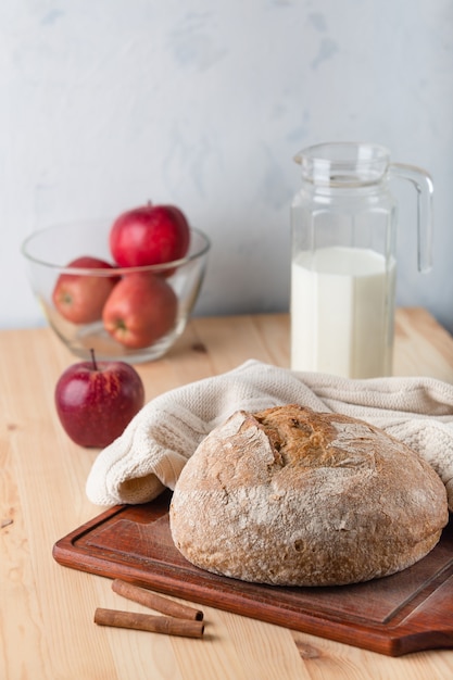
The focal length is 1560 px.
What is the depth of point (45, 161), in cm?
161.8
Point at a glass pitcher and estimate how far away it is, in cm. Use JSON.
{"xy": [349, 257], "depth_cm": 144.6}
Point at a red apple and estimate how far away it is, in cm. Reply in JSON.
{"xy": [98, 400], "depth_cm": 132.8}
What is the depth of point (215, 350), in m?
1.59
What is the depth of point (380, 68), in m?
1.63
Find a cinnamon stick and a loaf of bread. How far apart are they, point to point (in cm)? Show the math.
Cinnamon stick: at (149, 622), depth ≈ 109.5 cm
Loaf of bread: at (304, 501), depth ≈ 111.9 cm
Gap in the image plane ≈ 13.8 cm
Depth gap = 111.9 - 109.5 = 2.4 cm
Straight-line distance = sqrt(gap in the image plane^2 + depth gap^2) = sqrt(13.8^2 + 2.4^2) = 14.0 cm
